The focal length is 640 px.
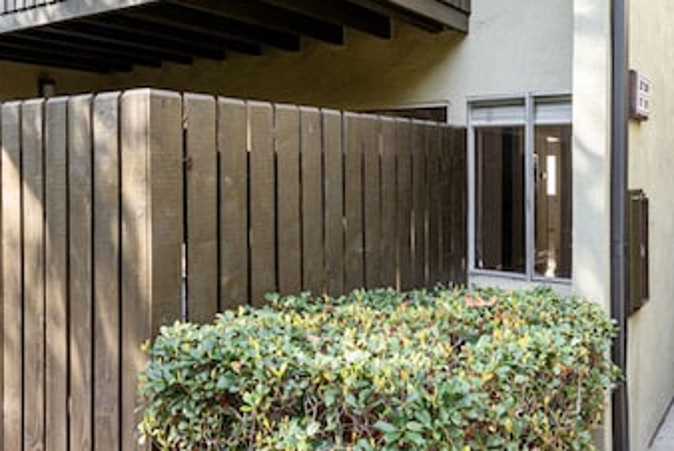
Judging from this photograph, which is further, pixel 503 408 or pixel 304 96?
pixel 304 96

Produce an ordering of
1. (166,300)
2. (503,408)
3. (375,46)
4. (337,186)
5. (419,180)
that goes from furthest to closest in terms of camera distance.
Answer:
(375,46) > (419,180) > (337,186) > (166,300) > (503,408)

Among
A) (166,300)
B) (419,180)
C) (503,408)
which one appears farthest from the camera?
(419,180)

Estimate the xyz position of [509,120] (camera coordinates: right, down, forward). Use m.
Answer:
(1.29, -0.78, 4.63)

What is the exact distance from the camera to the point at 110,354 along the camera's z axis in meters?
2.65

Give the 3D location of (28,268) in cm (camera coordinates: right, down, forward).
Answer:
(-138, 19, 299)

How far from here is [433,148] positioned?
13.9 feet

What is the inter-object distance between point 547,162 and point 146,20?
3.23 m

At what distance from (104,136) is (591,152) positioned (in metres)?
2.45

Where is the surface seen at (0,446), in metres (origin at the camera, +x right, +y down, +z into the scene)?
(-1.58, 1.04, 3.18)

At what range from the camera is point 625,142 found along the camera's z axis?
3.36 m

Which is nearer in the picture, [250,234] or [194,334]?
[194,334]

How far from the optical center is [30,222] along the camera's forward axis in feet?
9.73

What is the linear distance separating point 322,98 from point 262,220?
10.3 ft

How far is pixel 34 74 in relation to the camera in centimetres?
720

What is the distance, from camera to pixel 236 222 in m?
2.78

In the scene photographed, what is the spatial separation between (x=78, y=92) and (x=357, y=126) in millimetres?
5202

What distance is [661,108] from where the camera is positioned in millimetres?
4294

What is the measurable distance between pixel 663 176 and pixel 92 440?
3.93 m

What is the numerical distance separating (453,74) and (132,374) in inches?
133

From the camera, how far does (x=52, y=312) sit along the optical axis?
2.90 meters

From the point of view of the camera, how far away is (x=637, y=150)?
3.69 m

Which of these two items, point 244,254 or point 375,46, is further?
point 375,46
